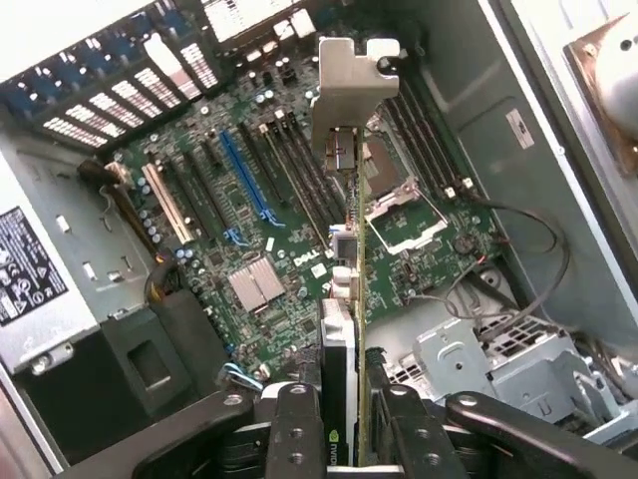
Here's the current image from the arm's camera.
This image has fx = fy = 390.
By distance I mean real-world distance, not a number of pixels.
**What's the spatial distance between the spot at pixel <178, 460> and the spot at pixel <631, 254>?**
12.1 inches

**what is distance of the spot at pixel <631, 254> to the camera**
10.4 inches

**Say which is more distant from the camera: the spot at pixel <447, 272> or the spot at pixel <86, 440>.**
the spot at pixel <447, 272>

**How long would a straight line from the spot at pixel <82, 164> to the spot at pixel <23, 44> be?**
4.1 inches

